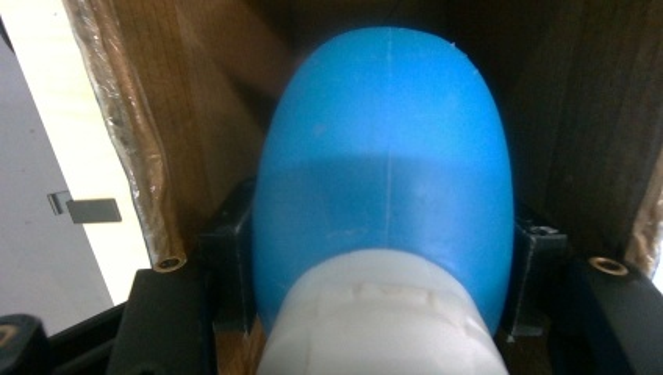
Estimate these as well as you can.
Taking depth into account, the spot at pixel (240, 66) and the spot at pixel (32, 238) are fifty-six inches apart.
From the lens, the spot at pixel (32, 238) is about forty-five inches away.
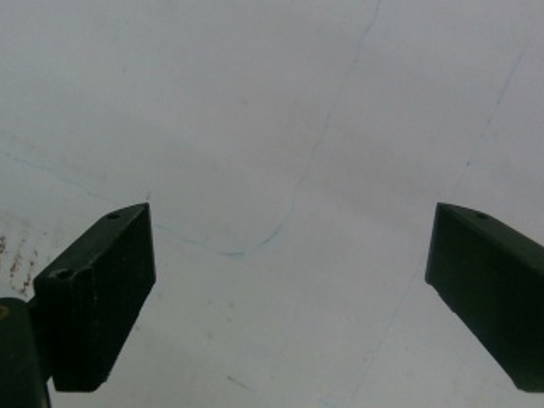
Taking depth into account, the spot at pixel (77, 167) and the spot at pixel (153, 335) are four inches apart.
From the lens, the spot at pixel (153, 335) is about eight inches away.
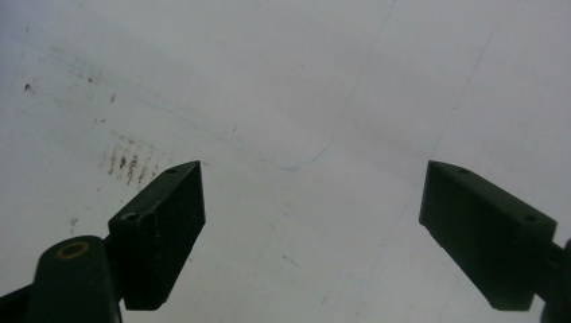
Taking depth into account, the spot at pixel (418, 23) and the spot at pixel (432, 303) are eight inches apart.
From the lens, the spot at pixel (209, 45) is about ten inches away.
